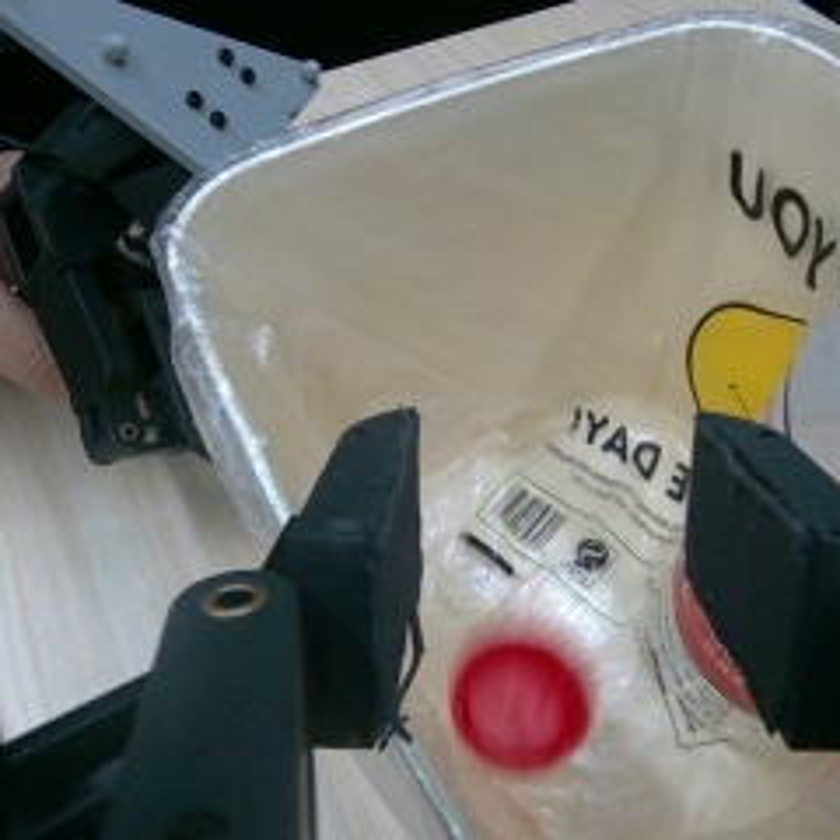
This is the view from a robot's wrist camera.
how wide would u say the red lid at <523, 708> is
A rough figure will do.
40 millimeters
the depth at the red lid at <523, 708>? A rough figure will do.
221 millimeters
